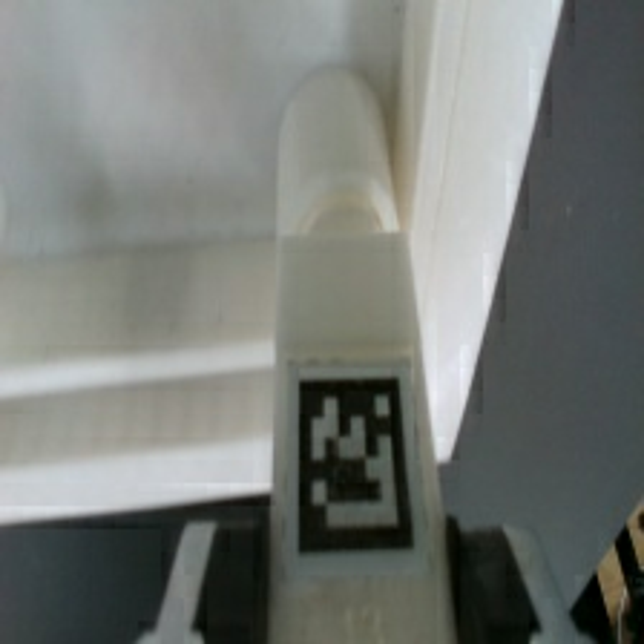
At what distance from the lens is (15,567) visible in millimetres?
247

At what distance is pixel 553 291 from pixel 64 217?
0.178m

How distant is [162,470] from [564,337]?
16.7 centimetres

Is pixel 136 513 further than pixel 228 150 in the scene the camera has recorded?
Yes

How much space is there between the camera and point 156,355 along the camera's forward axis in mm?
137

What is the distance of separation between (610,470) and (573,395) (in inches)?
2.43

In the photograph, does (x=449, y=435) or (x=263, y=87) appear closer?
(x=263, y=87)

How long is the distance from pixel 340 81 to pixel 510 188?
48mm

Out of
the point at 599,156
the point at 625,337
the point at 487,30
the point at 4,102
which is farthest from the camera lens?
the point at 625,337

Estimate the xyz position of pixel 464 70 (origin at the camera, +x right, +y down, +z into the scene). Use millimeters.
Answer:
(31, -32, 104)

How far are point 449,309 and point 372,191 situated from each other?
4.1cm

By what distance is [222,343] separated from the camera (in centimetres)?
13.9

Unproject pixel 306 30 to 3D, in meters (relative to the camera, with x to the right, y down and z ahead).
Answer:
(-0.006, -0.044, 0.124)

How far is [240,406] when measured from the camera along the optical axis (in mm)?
156

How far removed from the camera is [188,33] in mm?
121

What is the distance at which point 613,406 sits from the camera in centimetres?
22.5

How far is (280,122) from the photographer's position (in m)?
0.135

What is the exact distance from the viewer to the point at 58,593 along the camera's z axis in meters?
0.264

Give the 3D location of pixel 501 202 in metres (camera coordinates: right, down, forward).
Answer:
(0.047, -0.017, 0.121)

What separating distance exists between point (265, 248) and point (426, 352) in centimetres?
5.7

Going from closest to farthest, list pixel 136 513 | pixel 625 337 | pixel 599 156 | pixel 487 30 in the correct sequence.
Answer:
pixel 487 30 < pixel 599 156 < pixel 625 337 < pixel 136 513

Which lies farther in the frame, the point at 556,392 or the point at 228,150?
the point at 556,392

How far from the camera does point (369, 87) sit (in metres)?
0.132
